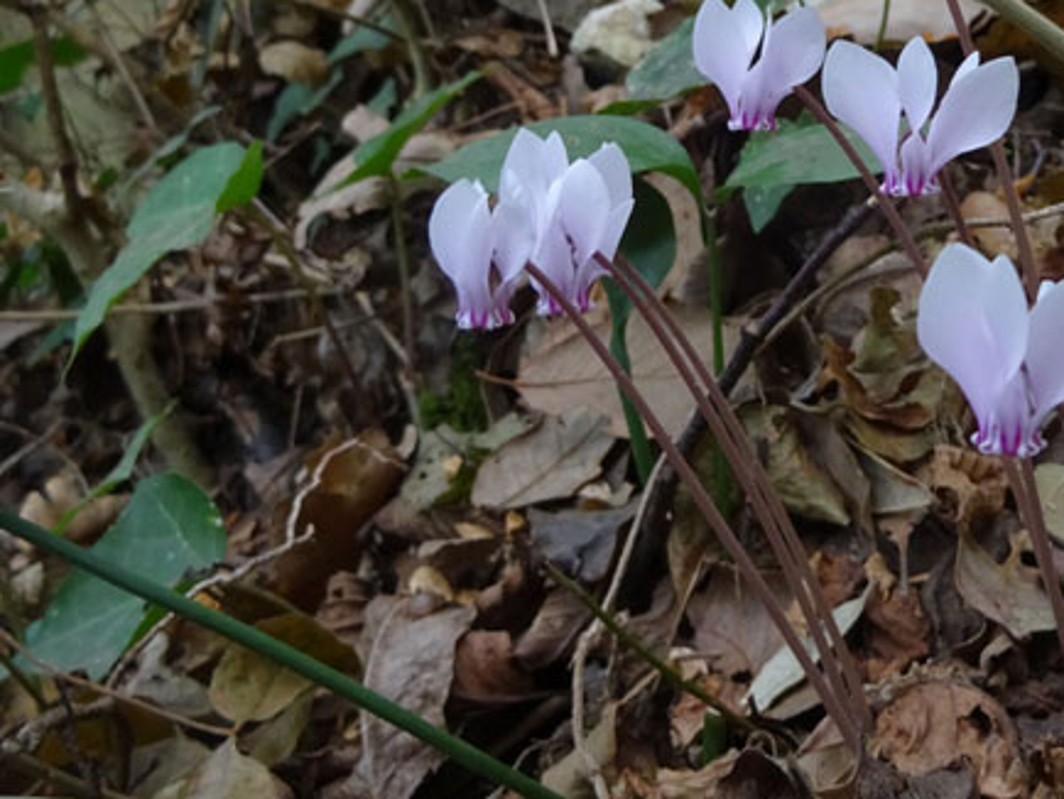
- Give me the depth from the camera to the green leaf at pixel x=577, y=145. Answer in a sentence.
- From the viewpoint of this photo, the green leaf at pixel x=577, y=145 is 290 millimetres away.
